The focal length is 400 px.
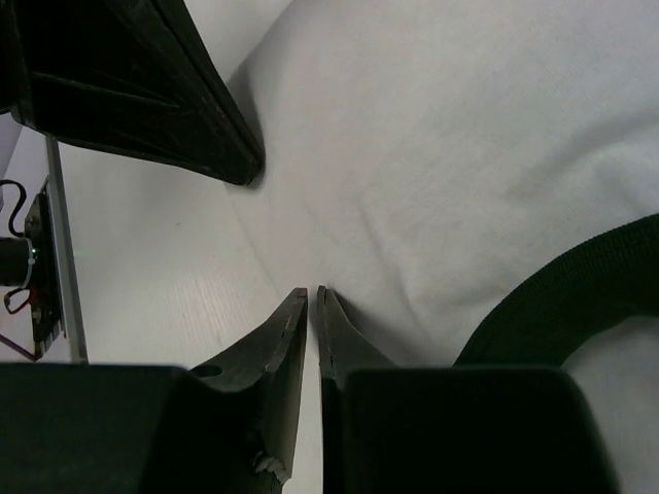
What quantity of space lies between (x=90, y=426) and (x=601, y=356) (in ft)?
0.423

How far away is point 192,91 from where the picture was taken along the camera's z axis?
14.6cm

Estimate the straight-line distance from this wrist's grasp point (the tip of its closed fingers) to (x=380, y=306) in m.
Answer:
0.025

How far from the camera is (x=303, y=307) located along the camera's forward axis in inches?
4.75

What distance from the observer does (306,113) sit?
0.171 m

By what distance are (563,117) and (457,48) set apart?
42mm

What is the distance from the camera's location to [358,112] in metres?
0.154

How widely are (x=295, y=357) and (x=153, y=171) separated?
314 millimetres

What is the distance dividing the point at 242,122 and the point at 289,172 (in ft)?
0.095

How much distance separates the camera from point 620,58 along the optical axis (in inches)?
4.10

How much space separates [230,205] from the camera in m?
0.267

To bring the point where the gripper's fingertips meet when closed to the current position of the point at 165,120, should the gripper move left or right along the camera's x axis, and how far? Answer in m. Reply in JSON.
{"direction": "left", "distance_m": 0.058}

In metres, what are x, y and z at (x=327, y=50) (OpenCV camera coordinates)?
(-0.001, -0.083, 0.164)

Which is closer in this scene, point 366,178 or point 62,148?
point 366,178

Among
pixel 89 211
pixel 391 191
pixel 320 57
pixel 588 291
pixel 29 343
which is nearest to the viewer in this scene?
pixel 588 291

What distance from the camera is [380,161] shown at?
147mm

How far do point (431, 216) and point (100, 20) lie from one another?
131 millimetres

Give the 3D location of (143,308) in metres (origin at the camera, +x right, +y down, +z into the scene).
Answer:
(-0.156, 0.046, 0.336)

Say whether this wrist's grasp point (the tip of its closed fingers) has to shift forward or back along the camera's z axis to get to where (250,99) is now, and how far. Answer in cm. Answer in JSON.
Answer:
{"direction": "forward", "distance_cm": 4.8}

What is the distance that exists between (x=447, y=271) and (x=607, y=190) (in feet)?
0.162

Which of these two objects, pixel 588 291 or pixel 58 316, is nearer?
pixel 588 291

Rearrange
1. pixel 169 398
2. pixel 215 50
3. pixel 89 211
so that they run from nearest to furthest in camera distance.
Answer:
pixel 169 398
pixel 215 50
pixel 89 211

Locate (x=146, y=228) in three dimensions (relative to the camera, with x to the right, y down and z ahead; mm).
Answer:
(-158, -21, 345)

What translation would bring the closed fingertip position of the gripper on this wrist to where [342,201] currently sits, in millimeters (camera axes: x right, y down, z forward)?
(11, -37, 11)

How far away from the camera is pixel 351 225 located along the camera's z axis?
15.8 centimetres

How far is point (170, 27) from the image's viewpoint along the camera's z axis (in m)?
0.140

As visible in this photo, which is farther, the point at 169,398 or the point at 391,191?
the point at 391,191
